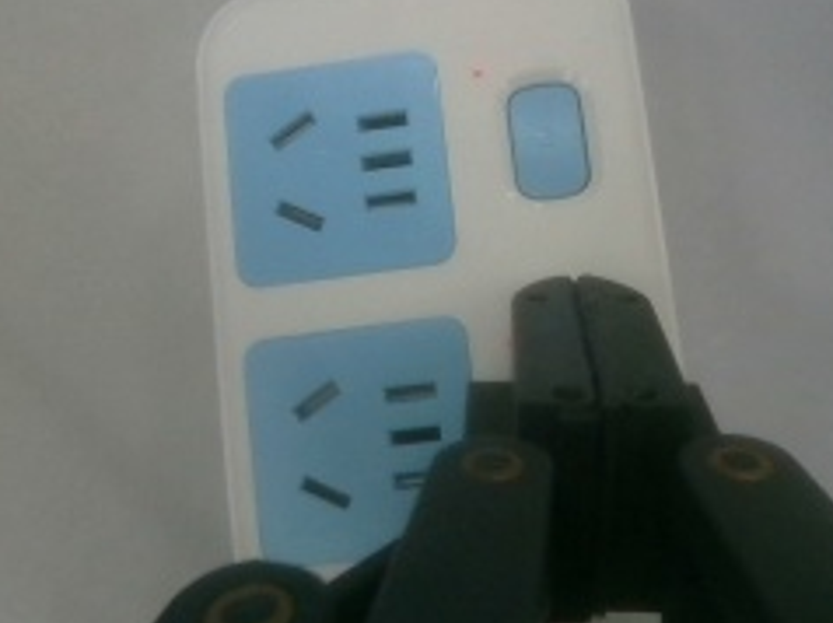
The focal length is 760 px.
The small blue oval switch measures eleven millimetres across.
The camera's distance to the small blue oval switch comes out to one hundred sixteen millimetres.
The distance between the lens and the strip is one hundred sixteen millimetres.
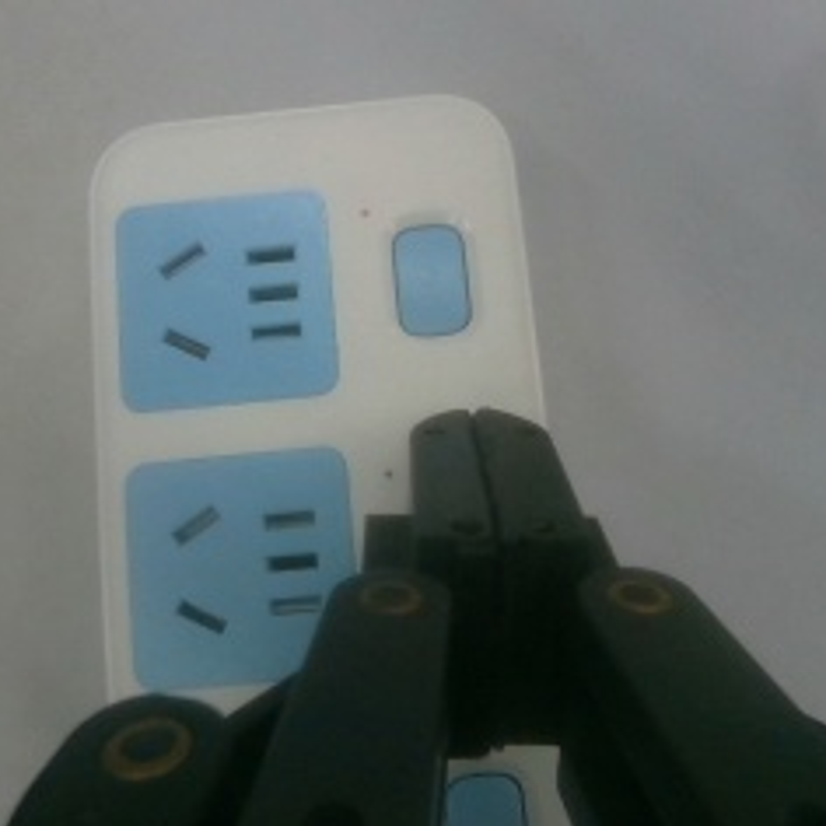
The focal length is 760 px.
The blue switch measures eleven millimetres across.
The camera's distance to the blue switch comes out to one hundred twenty millimetres.
The distance between the lens and the strip is one hundred twenty millimetres.
